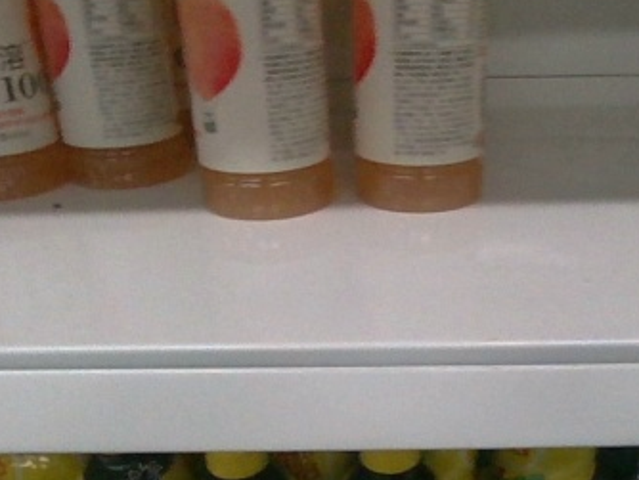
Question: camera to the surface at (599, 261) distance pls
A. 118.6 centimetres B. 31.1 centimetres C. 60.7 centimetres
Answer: B

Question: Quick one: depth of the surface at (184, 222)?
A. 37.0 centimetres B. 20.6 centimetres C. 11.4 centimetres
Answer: A

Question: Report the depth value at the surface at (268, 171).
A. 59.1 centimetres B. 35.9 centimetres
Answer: B

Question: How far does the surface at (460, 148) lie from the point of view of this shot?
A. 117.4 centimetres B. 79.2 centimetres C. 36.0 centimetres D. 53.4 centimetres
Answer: C

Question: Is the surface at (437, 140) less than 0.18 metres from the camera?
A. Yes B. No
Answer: B

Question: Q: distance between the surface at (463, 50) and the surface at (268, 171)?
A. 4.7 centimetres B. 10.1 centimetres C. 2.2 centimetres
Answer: B

